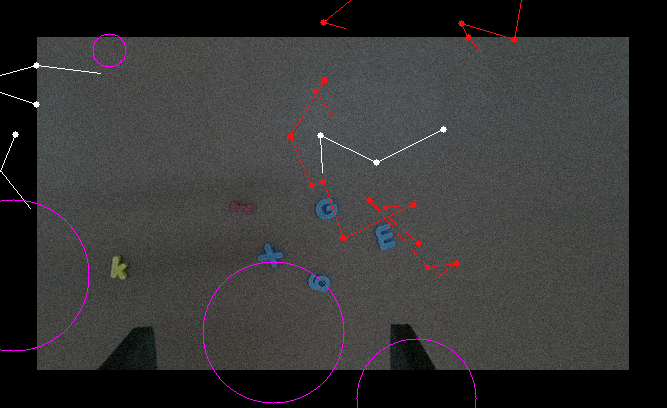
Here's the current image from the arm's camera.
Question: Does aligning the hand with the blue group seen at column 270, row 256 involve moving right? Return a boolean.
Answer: false

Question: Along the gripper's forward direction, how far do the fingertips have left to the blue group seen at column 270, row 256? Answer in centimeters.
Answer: 42.9 centimetres

